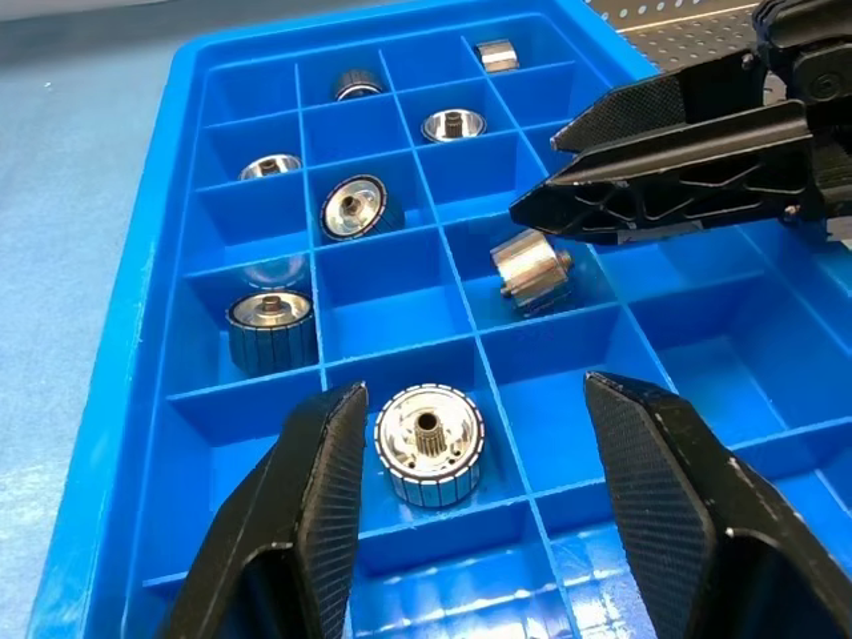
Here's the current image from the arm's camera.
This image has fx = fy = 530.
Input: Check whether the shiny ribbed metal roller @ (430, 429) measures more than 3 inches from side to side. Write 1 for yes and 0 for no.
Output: 0
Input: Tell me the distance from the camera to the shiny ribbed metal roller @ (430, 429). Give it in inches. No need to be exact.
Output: 7
